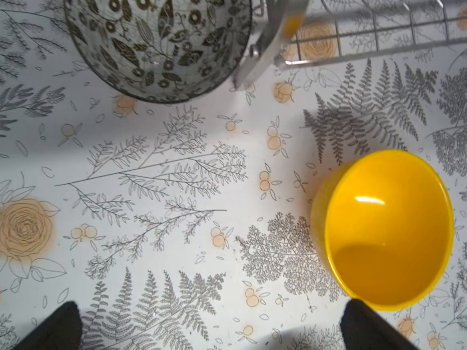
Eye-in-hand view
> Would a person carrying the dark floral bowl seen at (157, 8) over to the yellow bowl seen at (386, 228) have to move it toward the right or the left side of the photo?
Right
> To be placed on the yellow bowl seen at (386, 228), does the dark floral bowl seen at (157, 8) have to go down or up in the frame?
Down
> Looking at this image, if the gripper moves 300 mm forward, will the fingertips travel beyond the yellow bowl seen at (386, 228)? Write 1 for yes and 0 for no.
1
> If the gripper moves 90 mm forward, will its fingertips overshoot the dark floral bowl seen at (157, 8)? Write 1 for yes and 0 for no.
0
